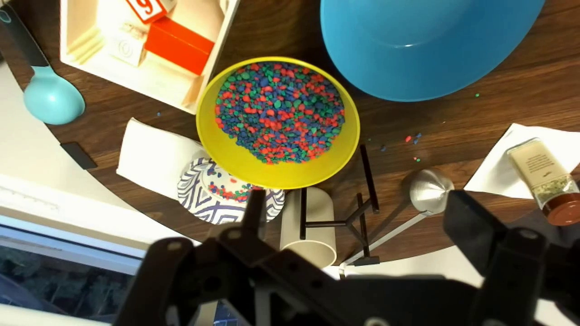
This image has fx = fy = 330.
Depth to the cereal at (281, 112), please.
The camera is 38.2 cm from the cereal at (281, 112).
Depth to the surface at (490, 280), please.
The camera is 8.5 cm from the surface at (490, 280).
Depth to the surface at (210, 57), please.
The camera is 31.5 cm from the surface at (210, 57).
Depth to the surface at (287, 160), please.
The camera is 44.9 cm from the surface at (287, 160).
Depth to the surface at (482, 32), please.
The camera is 30.7 cm from the surface at (482, 32).
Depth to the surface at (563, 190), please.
The camera is 38.9 cm from the surface at (563, 190).
